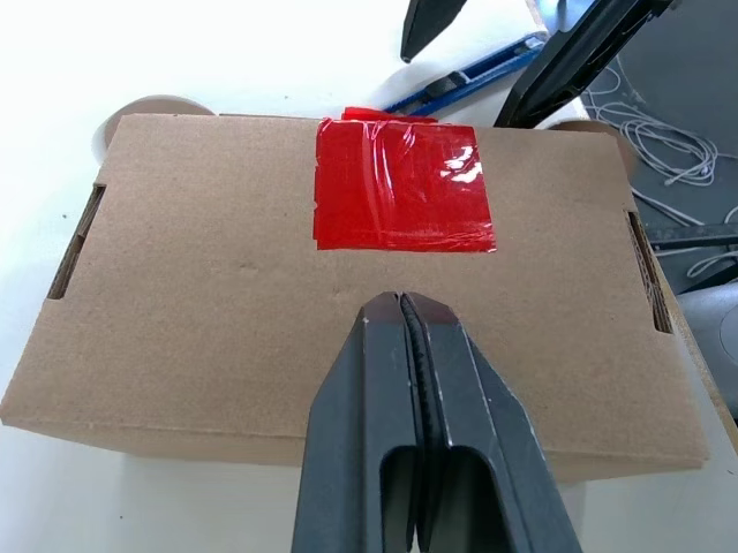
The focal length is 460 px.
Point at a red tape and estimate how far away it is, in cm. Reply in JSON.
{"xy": [398, 183], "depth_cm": 12.5}
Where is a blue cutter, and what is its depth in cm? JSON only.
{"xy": [486, 72], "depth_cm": 26.0}
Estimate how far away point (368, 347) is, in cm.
6.8
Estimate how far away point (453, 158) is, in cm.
13.2
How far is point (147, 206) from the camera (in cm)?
11.9
